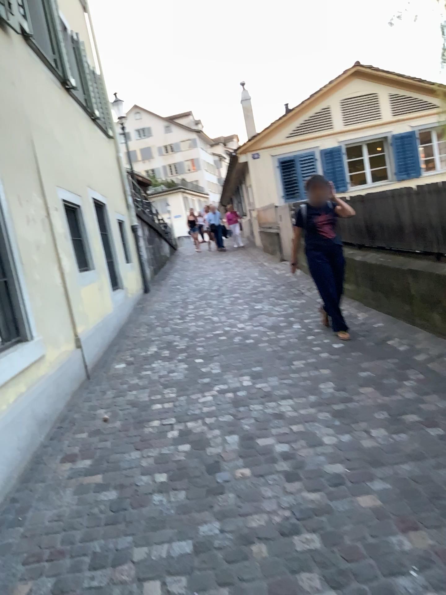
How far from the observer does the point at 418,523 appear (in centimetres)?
203

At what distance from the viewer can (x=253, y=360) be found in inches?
176

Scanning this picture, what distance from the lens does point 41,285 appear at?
412cm

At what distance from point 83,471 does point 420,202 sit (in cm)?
342

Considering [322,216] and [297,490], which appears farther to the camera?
[322,216]

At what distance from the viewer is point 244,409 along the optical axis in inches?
134

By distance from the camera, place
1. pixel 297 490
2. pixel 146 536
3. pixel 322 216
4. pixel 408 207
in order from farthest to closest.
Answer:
pixel 322 216, pixel 408 207, pixel 297 490, pixel 146 536

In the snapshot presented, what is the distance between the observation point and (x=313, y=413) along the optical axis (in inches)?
125

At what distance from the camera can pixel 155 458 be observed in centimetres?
288

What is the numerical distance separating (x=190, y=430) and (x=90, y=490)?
0.77 meters

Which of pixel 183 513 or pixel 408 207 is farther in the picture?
pixel 408 207

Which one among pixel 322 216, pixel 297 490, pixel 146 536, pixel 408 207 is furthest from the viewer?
pixel 322 216

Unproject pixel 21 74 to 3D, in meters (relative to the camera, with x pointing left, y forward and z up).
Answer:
(1.81, 4.48, 1.95)

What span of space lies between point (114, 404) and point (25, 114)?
2.72m

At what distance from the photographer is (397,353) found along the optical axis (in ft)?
13.4

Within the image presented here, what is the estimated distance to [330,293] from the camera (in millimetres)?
4871

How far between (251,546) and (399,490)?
737 mm

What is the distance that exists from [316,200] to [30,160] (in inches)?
103

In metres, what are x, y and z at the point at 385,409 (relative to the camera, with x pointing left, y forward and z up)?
(-1.02, 3.09, -0.74)

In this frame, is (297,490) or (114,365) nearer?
(297,490)

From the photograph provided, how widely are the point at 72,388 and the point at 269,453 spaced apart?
213cm

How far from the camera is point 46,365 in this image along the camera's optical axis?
3816mm

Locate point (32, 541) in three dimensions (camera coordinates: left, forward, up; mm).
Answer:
(857, 2246, -1133)
